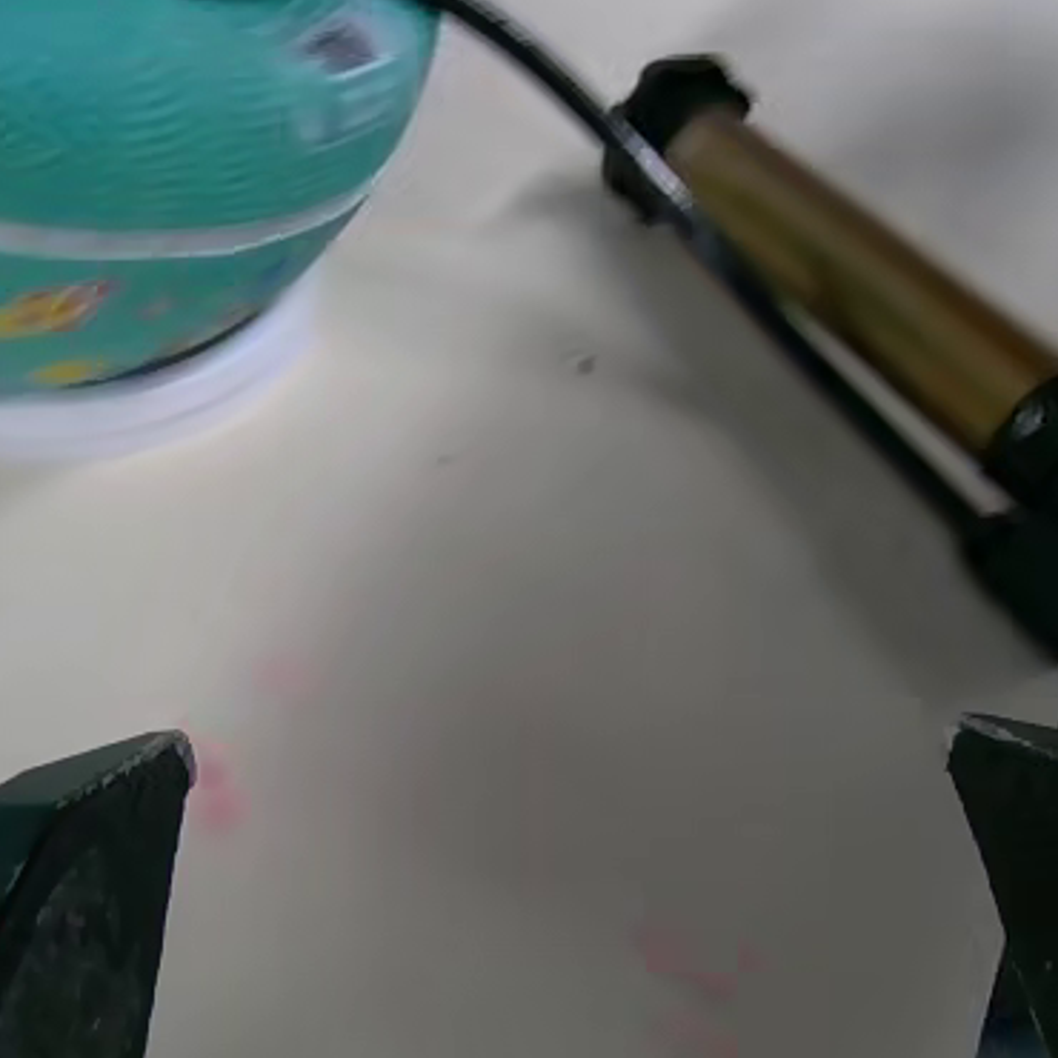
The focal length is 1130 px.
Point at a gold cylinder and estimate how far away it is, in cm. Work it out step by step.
Position in the image: (925, 330)
Edges: (822, 321), (890, 229)
Span in the image = √((890 - 822)² + (321 - 229)²) = 114 px
Actual span ≈ 2.5 cm
Depth = focal length × actual span / span in the image = 1130 × 2.5 / 114 = 24.8 cm
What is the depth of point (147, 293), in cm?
18.4
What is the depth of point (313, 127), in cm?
18.8
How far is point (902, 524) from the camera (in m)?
0.237
